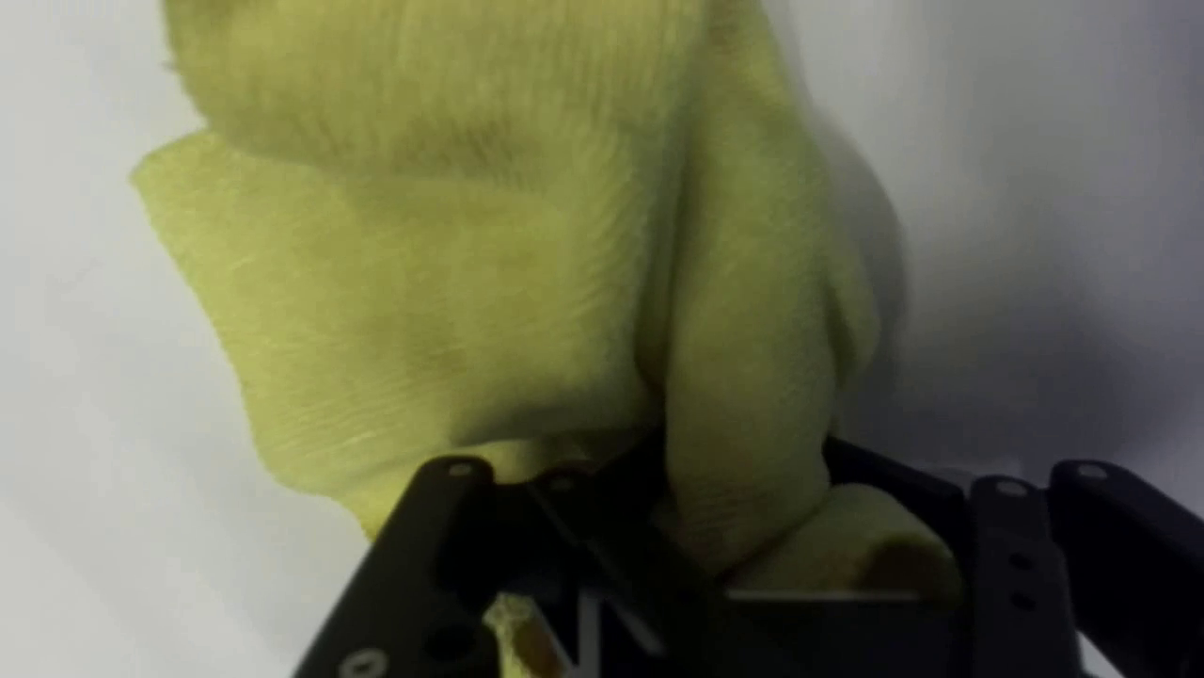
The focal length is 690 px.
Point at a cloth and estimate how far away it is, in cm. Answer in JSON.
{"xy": [515, 257], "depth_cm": 12.7}
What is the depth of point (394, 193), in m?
0.131
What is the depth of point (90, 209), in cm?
16.1
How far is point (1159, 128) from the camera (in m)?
0.132
